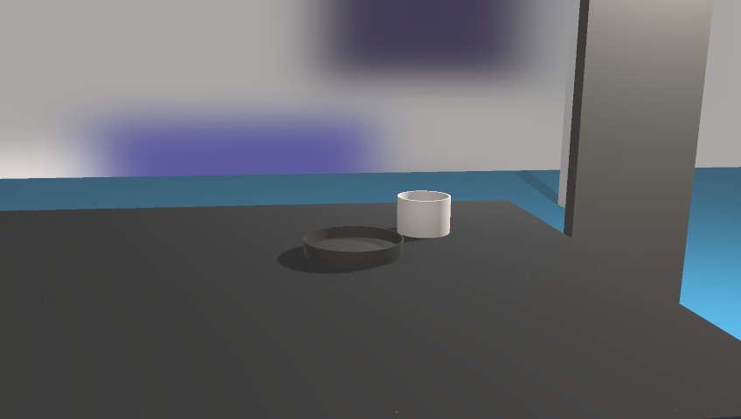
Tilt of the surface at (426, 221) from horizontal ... 90 deg
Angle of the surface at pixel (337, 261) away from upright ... 6 deg
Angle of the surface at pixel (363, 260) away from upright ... 5 deg
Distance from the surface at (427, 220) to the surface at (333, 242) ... 14.2 cm
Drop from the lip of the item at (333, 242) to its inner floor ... 1.6 cm
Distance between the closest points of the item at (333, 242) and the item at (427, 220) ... 5.3 cm
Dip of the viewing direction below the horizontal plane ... 13 deg
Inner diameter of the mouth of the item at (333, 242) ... 12.9 cm
